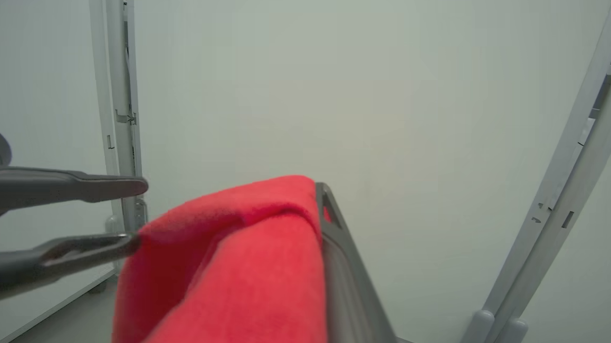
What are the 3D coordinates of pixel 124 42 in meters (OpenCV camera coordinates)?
(-0.441, -0.316, 0.606)

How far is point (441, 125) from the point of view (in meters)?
0.51

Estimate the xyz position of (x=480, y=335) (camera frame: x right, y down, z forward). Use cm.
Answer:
(37.4, 35.0, 54.0)

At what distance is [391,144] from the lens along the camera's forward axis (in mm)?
541

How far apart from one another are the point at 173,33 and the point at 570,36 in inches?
31.36

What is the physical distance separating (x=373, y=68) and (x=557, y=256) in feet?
1.70

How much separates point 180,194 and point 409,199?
602mm

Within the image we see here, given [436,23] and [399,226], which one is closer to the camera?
[436,23]

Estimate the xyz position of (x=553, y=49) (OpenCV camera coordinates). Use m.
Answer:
(0.426, -0.211, 0.423)

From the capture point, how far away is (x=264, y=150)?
62.9 cm

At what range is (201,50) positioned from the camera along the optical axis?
60.5 cm

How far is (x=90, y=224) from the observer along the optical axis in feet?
1.98

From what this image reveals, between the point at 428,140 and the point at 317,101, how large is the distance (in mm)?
244

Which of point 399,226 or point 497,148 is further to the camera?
point 399,226

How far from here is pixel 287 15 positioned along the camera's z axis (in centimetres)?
53.4

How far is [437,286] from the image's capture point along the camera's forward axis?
0.57 metres

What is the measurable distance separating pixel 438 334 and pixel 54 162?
3.023 feet

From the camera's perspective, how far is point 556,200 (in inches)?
18.70

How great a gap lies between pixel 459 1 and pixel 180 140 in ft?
2.27

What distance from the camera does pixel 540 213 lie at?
0.49 m

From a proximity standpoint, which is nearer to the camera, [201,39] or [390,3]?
[390,3]
